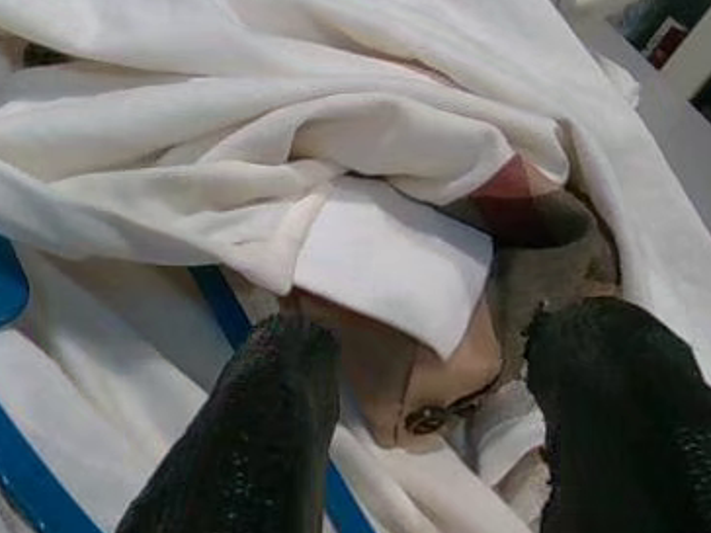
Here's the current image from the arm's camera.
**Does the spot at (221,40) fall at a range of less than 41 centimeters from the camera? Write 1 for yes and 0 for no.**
1

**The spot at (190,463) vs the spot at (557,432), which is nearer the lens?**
the spot at (190,463)

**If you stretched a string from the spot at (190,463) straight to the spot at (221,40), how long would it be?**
approx. 14.9 centimeters

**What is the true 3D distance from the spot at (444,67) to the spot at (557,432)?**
approx. 14.7 centimeters

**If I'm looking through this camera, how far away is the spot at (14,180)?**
approx. 16.4 centimeters

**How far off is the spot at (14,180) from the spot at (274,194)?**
approx. 5.7 centimeters

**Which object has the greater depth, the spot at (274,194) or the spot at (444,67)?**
the spot at (444,67)

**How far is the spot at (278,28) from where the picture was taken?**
approx. 21.5 centimeters

